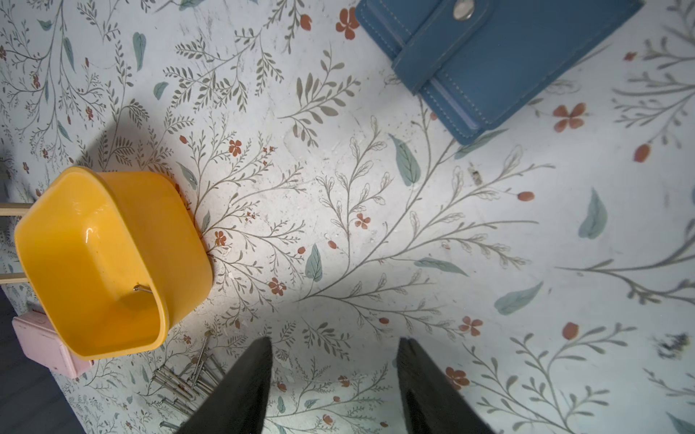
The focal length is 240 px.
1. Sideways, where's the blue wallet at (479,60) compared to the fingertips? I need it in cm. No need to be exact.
Measured left/right from the fingertips, the blue wallet at (479,60) sits 7 centimetres to the right.
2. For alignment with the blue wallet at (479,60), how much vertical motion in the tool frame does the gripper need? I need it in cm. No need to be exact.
In the end effector frame, the vertical misalignment between the approach axis and the blue wallet at (479,60) is 10 centimetres up.
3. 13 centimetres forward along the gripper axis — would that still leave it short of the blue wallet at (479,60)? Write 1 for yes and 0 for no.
0
